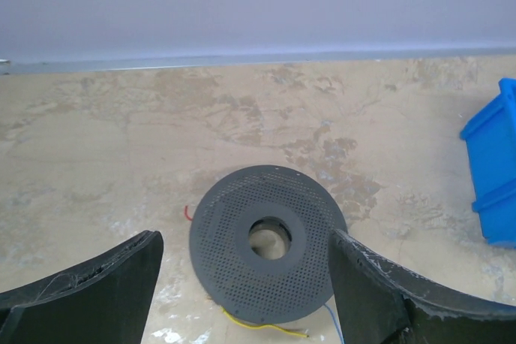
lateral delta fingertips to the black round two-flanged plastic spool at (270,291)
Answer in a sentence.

Measured left/right from the fingertips, the black round two-flanged plastic spool at (270,291) sits 0.8in to the right.

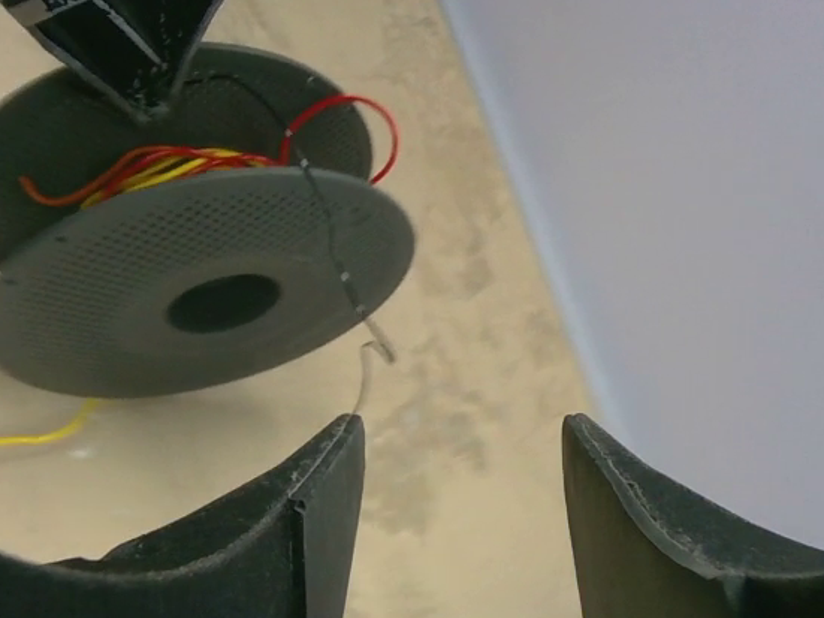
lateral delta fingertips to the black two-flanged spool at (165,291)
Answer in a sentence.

Measured left/right from the fingertips, the black two-flanged spool at (165,291) sits 5.1in to the left.

